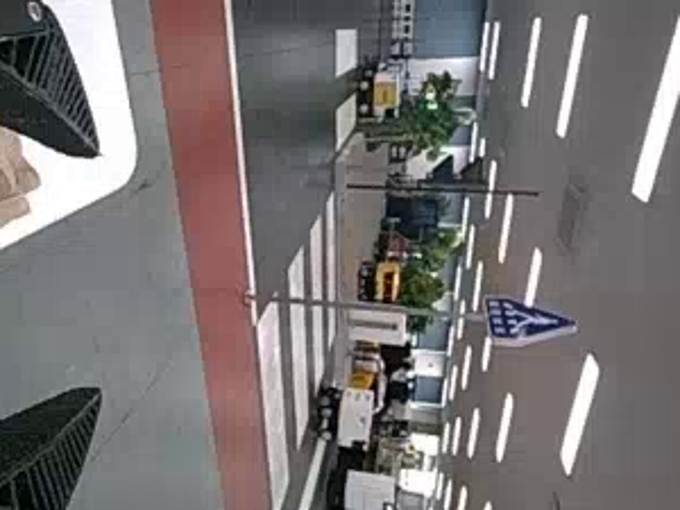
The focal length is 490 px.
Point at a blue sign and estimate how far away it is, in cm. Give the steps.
Position in the image: (522, 323)
Opposite edges: (488, 321), (574, 321)
Size in pixels = 574 - 488 = 86 px
Physical size ≈ 48.7 cm
Depth = focal length · physical size / size in pixels = 490 · 48.7 / 86 = 277.5 cm
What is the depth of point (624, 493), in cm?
356.2
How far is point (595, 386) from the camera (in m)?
4.20
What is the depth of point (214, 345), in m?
2.82
